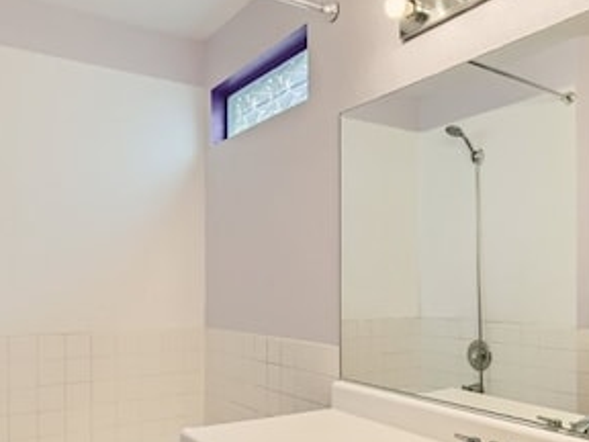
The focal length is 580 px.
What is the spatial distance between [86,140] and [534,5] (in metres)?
2.08

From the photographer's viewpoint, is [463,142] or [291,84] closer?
[463,142]

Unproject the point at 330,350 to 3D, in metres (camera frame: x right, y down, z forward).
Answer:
(0.13, 0.48, 2.06)

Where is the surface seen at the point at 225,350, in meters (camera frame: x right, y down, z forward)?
(-0.33, 0.64, 2.78)

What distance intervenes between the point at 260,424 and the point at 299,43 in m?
1.57

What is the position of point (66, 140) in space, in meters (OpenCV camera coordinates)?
(-1.04, -0.36, 2.76)

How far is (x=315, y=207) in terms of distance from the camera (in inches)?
87.4

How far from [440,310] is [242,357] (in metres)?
1.18

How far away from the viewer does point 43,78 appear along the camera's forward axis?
2729mm

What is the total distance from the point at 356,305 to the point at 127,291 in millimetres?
1331

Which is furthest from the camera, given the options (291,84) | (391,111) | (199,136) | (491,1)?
(199,136)

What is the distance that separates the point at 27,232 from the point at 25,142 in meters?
0.40

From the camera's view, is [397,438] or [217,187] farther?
[217,187]

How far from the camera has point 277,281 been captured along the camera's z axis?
7.97 feet

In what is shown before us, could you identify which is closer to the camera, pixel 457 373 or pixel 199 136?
pixel 457 373

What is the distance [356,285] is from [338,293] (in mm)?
81

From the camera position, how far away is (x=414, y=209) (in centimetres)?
190

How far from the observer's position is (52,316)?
2651mm

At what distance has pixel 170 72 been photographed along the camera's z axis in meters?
3.06

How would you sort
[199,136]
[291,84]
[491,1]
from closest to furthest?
1. [491,1]
2. [291,84]
3. [199,136]

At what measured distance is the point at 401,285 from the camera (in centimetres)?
189

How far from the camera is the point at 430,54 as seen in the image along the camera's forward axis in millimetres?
1729

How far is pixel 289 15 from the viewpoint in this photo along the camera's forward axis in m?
2.42
